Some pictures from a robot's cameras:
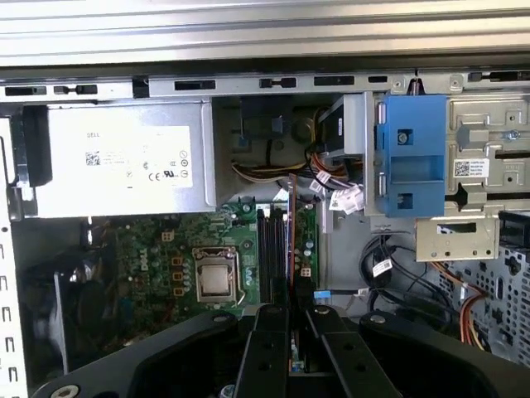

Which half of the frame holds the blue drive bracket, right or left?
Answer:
right
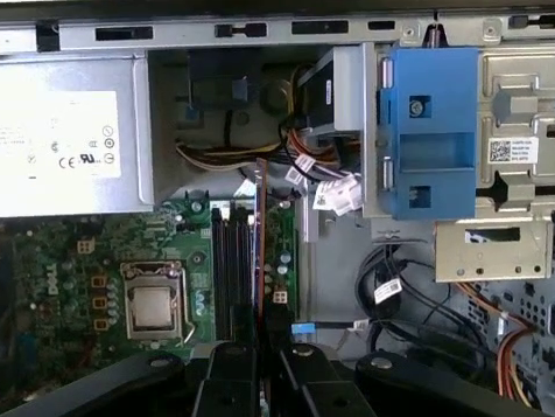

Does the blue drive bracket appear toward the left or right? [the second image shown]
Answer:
right
